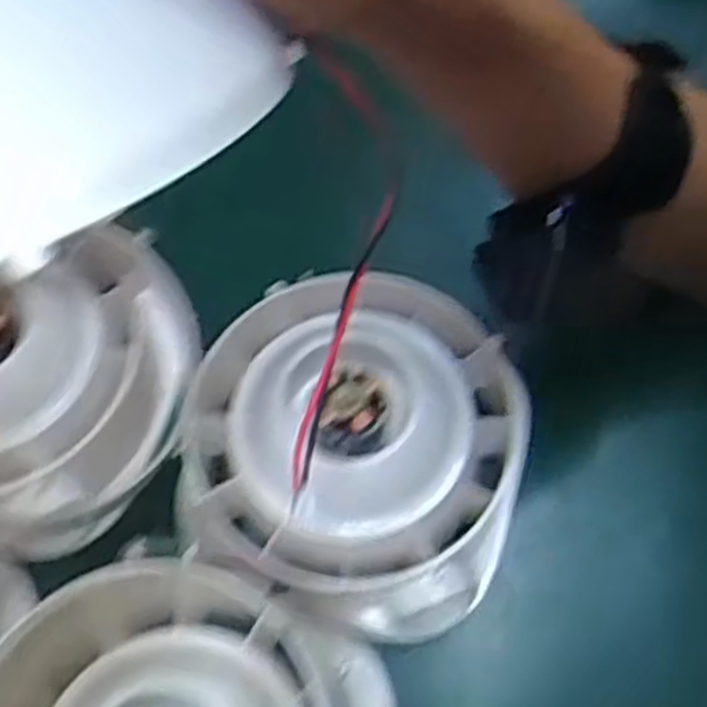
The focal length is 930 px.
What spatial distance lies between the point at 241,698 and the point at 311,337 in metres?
0.13

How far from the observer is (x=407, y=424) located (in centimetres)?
35.5

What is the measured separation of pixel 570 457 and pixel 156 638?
0.22m

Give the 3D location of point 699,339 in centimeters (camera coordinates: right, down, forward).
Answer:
(15.3, -0.7, 41.5)

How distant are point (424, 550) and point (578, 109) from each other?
17.5 centimetres

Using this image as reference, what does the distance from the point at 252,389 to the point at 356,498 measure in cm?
6.1

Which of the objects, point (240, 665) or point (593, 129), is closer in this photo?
point (593, 129)

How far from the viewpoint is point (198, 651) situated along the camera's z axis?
33.0 cm

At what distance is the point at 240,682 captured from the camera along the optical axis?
1.049 feet

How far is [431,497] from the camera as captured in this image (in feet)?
1.16

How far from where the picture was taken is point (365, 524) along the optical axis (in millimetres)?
352

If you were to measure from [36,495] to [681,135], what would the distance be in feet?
0.90

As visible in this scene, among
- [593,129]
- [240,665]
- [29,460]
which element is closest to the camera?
[593,129]

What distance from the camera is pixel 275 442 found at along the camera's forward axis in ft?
1.18

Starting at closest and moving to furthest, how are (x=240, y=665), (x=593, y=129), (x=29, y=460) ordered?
(x=593, y=129), (x=240, y=665), (x=29, y=460)

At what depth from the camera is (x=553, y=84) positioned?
268mm

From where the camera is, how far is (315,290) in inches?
15.61

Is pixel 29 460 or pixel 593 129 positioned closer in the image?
pixel 593 129

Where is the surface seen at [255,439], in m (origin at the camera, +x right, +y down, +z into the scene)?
(-0.038, 0.033, 0.364)

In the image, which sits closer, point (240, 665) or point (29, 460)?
point (240, 665)

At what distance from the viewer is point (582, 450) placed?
45.9 centimetres

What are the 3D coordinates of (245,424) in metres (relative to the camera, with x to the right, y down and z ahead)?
(-0.042, 0.027, 0.367)

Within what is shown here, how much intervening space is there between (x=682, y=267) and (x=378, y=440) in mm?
143
